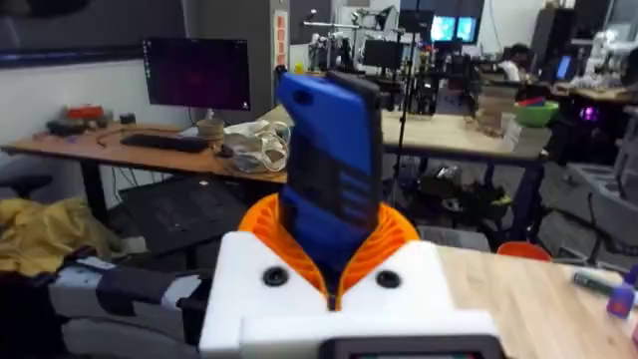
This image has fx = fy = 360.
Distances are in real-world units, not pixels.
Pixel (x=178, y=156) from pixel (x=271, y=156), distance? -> That's roughly 46 cm.
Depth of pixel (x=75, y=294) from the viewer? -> 43 cm from the camera.
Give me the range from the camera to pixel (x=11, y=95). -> Looks like 169 cm.
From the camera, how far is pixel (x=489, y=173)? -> It's roughly 250 cm from the lens.
